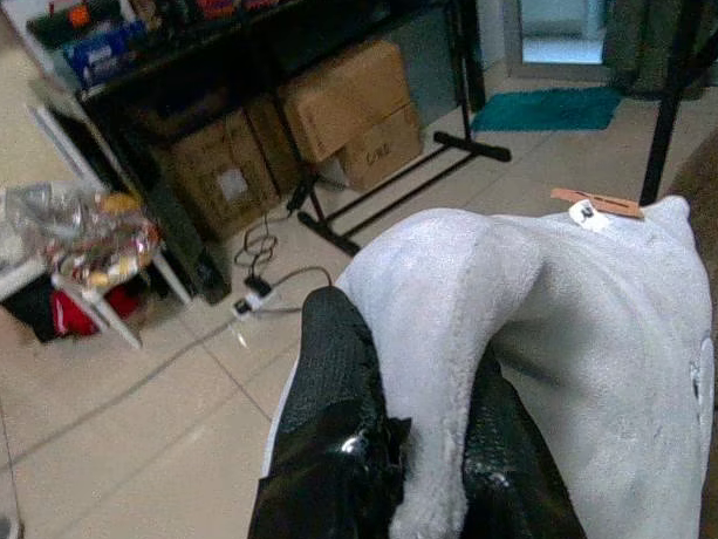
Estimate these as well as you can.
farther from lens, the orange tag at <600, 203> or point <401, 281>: The orange tag at <600, 203>
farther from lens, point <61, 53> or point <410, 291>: Point <61, 53>
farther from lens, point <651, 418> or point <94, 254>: Point <94, 254>
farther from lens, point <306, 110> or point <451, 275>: Point <306, 110>
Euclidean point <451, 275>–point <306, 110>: 142.3 centimetres
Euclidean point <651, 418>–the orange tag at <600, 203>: 11.4 centimetres
